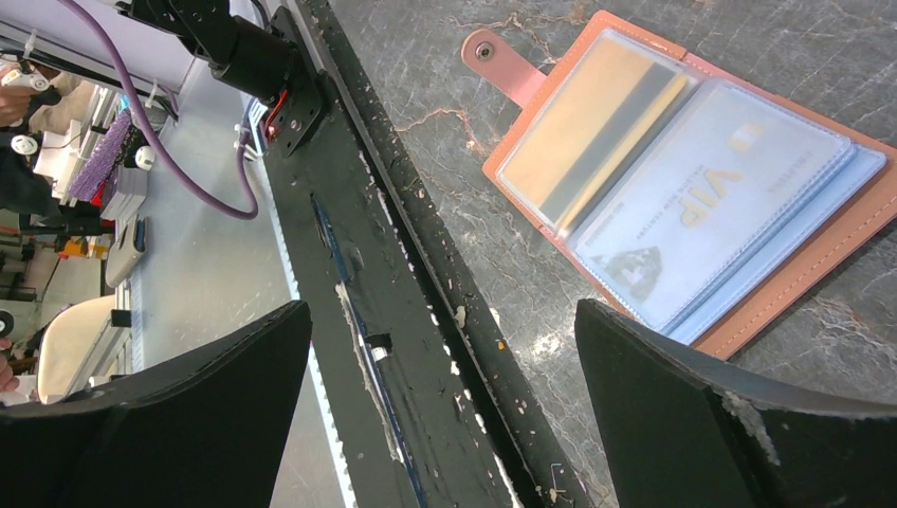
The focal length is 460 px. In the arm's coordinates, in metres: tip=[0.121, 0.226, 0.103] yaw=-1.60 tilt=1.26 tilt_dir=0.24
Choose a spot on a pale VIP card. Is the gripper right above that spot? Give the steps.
Pale VIP card: at (719, 200)
Going straight down, the gripper lands at: (572, 332)
Error right in the image ≈ 0.071 m
Error up in the image ≈ 0.045 m
Image right, in the arm's axes = (cos(yaw), sin(yaw)) = (cos(-1.60), sin(-1.60)) = (-0.029, -1.000)
Image up, in the arm's axes = (-sin(yaw), cos(yaw)) = (1.000, -0.029)
Move = error right × image right + error up × image up = 0.071 × (-0.029, -1.000) + 0.045 × (1.000, -0.029) = (0.043, -0.072) m
Target = tip + move = (0.121, 0.226) + (0.043, -0.072) = (0.164, 0.154) m
Length of the move = √(0.043² + (-0.072)²) = 0.084 m
Lined up (within 0.02 m)? 0.084 ≥ 0.02, so no
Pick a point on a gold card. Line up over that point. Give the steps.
Gold card: at (592, 127)
Going straight down, the gripper lands at: (572, 332)
Error right in the image ≈ 0.023 m
Error up in the image ≈ 0.096 m
Image right, in the arm's axes = (cos(yaw), sin(yaw)) = (cos(-1.60), sin(-1.60)) = (-0.029, -1.000)
Image up, in the arm's axes = (-sin(yaw), cos(yaw)) = (1.000, -0.029)
Move = error right × image right + error up × image up = 0.023 × (-0.029, -1.000) + 0.096 × (1.000, -0.029) = (0.095, -0.026) m
Target = tip + move = (0.121, 0.226) + (0.095, -0.026) = (0.216, 0.200) m
Length of the move = √(0.095² + (-0.026)²) = 0.098 m
Already lined up (within 0.02 m)? 0.098 ≥ 0.02, so no
